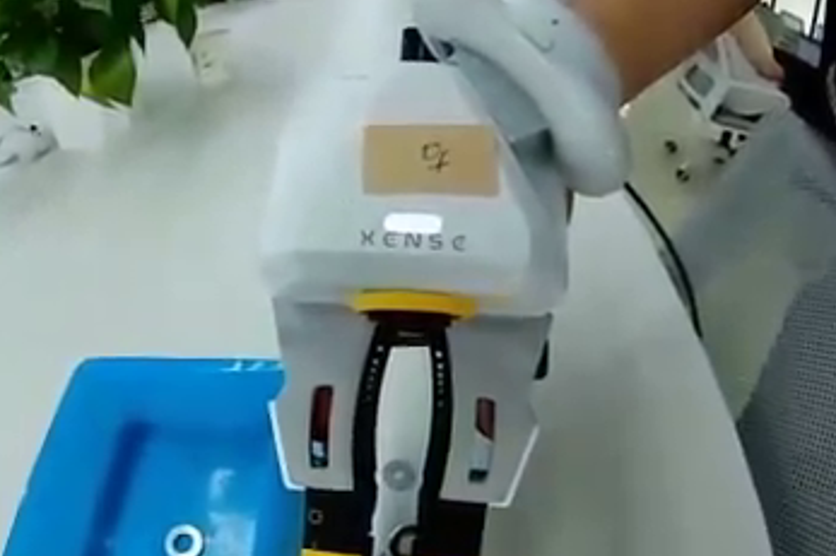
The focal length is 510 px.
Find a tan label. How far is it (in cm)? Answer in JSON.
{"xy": [408, 157], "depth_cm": 9.2}
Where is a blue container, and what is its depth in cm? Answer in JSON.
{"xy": [157, 446], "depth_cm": 25.5}
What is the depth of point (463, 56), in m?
0.10
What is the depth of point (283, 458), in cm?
15.9
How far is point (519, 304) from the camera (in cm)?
10.4
